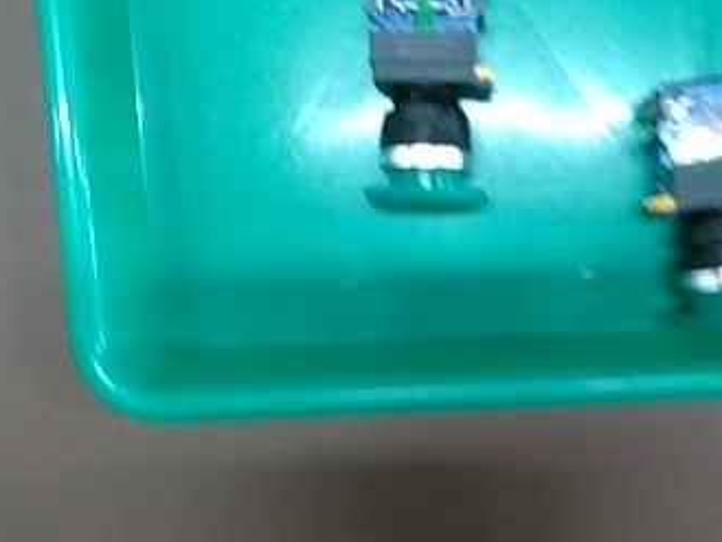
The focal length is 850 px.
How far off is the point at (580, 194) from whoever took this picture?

Depth: 28.7 cm.

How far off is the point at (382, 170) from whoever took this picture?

Depth: 29.7 cm.

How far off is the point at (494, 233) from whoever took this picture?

Depth: 29.2 cm.

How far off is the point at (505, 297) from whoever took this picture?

Depth: 29.3 cm.

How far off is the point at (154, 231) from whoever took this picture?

Depth: 30.9 cm.

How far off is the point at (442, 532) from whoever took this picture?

Depth: 30.5 cm.

